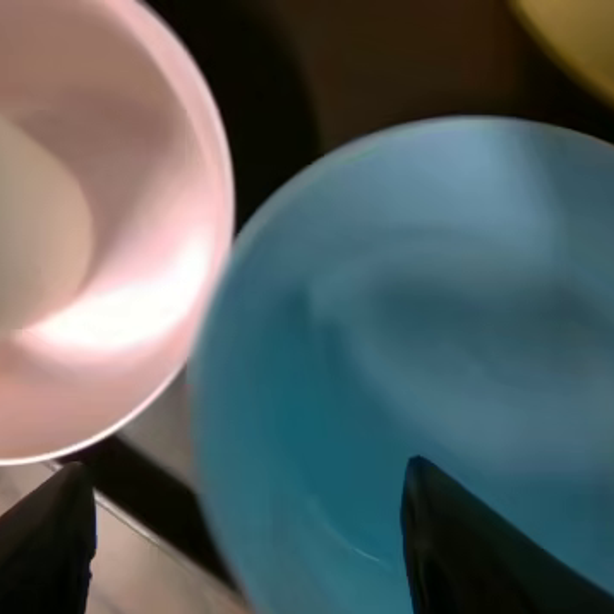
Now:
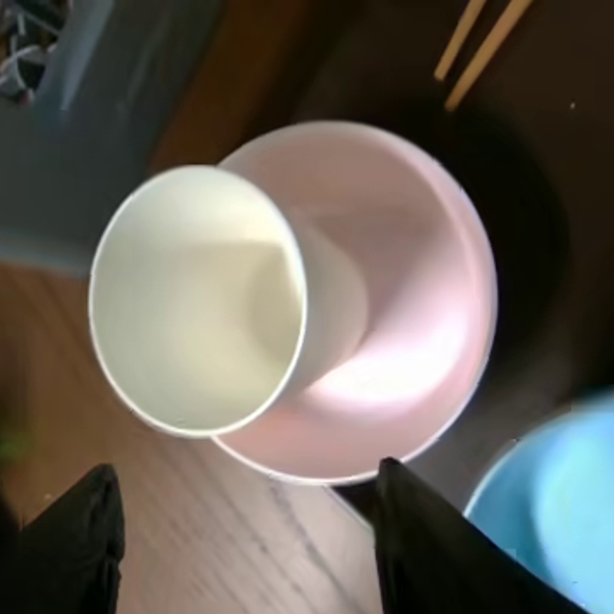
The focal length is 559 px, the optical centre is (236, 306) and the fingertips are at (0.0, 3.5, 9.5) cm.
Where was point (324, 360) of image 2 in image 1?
[22, 295]
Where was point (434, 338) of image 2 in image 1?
[177, 265]
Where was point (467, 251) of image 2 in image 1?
[203, 147]
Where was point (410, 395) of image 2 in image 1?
[153, 335]
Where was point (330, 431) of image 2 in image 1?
[56, 392]
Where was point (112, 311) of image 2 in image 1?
out of view
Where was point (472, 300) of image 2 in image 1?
[215, 212]
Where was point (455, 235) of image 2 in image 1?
[190, 131]
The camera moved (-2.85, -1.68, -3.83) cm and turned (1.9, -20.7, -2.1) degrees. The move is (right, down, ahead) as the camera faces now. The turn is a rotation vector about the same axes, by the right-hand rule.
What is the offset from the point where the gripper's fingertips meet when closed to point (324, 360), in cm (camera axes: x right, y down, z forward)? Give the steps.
In image 1: (22, 295)
Lens distortion: small
Corrected for the turn = (22, 295) rotated by (-1.9, 20.7, 2.1) degrees = (234, 310)
Parallax in x = 234 - 324 = -90 px
Pixels from centre = 234 - 236 = -2 px
Depth = (focal length * move right - pixels from centre * move ahead) / parallax = (559 * (-2.85) - (-2) * (-3.83)) / (-90) = (-1593.15 - 7.66) / (-90) = -1600.81 / (-90) = 17.8 cm
Right of the camera = (x - centre x) * depth / focal length = (324 - 236) * 17.8 / 559 = 2.8 cm
Down from the camera = (y - centre y) * depth / focal length = (360 - 306) * 17.8 / 559 = 1.7 cm
From the fingertips = (right, down, depth) - fingertips = (2.8, 1.7, 17.8) - (0.0, 3.5, 9.5) = (2.8, -1.8, 8.3) cm
Between the fingers? no
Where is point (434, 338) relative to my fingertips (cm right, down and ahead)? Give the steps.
In image 1: (177, 265)
Lens distortion: small
Corrected for the turn = (177, 265) rotated by (-1.9, 20.7, 2.1) degrees = (384, 285)
Parallax in y = 285 - 338 = -53 px
Pixels from centre = 285 - 306 = -21 px
Depth = (focal length * move down - pixels from centre * move ahead) / parallax = (559 * (-1.68) - (-21) * (-3.83)) / (-53) = (-939.12 - 80.43) / (-53) = -1019.55 / (-53) = 19.2 cm
Right of the camera = (x - centre x) * depth / focal length = (434 - 236) * 19.2 / 559 = 6.8 cm
Down from the camera = (y - centre y) * depth / focal length = (338 - 306) * 19.2 / 559 = 1.1 cm
From the fingertips = (right, down, depth) - fingertips = (6.8, 1.1, 19.2) - (0.0, 3.5, 9.5) = (6.8, -2.4, 9.7) cm
Between the fingers? no
